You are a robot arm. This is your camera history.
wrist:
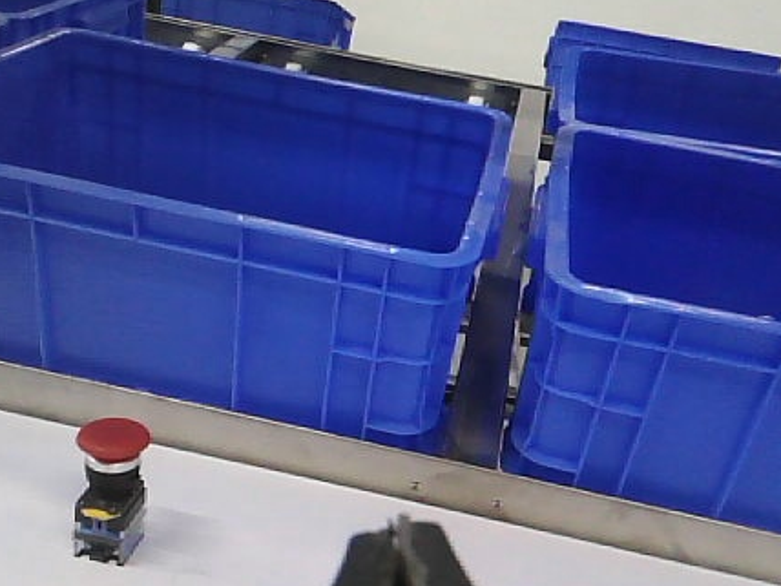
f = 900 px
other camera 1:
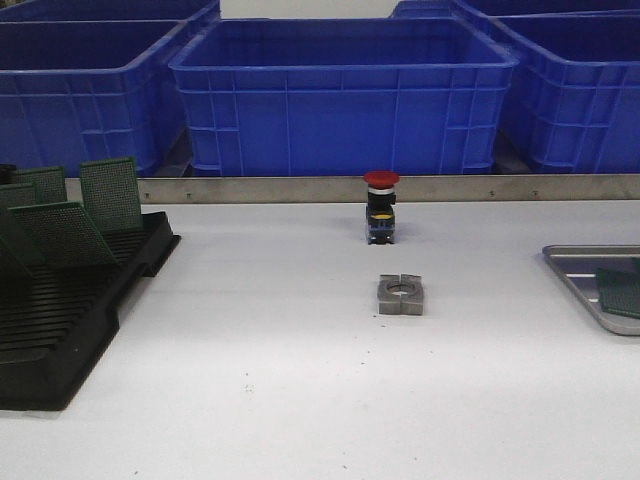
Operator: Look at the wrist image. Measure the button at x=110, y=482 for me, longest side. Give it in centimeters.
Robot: That's around 8.1 centimetres.
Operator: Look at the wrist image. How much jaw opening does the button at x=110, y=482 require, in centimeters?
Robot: It's about 3.3 centimetres across.
